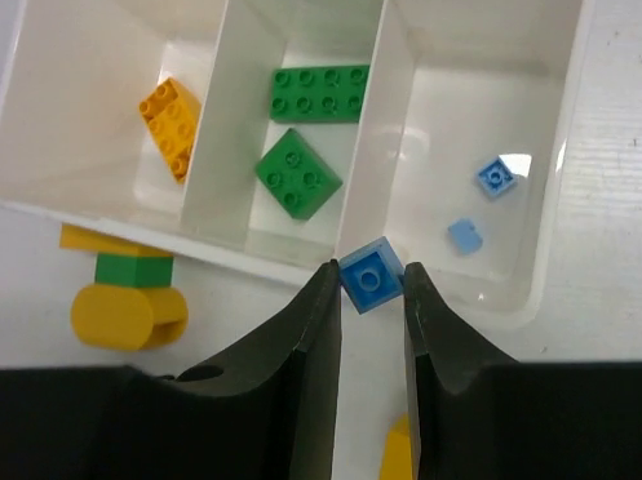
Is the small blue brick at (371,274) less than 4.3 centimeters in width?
yes
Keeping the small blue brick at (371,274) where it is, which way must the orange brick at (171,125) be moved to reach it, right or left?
right
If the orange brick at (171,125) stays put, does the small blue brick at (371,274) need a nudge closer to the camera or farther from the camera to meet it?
farther
